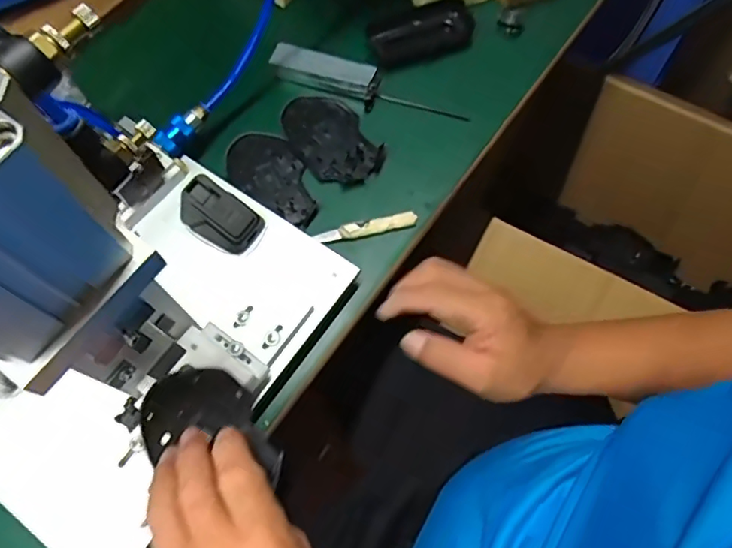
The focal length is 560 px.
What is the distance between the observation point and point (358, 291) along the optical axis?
0.506 metres

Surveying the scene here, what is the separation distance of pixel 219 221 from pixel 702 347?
39.6cm

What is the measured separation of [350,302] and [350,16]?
33.4cm

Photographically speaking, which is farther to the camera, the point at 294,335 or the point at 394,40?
the point at 394,40

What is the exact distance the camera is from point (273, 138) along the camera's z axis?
0.552 m

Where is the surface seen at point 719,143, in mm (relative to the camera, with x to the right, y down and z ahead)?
(555, -206, 879)

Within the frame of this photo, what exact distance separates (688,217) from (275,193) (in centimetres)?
82.5

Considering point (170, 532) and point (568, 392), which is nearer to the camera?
point (170, 532)

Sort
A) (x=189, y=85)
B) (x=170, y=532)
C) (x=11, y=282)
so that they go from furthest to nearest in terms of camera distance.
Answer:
(x=189, y=85)
(x=170, y=532)
(x=11, y=282)

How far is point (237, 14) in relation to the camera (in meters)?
0.657

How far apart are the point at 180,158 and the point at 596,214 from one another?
0.846 metres

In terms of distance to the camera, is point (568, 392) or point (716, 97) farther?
point (716, 97)

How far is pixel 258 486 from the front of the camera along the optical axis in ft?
1.033

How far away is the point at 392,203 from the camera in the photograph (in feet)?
1.759

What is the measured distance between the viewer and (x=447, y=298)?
16.28 inches

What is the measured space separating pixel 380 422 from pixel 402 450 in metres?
0.046

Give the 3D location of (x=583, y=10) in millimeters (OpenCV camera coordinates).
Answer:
(242, -294, 624)

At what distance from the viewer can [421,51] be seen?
61.5 centimetres

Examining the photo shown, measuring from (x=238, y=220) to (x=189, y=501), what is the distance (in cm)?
23.8

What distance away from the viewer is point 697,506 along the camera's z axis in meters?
0.250

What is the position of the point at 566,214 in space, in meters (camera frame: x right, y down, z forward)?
(0.400, -0.119, 1.117)

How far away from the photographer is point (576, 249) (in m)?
1.062

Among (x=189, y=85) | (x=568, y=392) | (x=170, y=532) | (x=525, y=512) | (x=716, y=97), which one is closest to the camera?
(x=170, y=532)
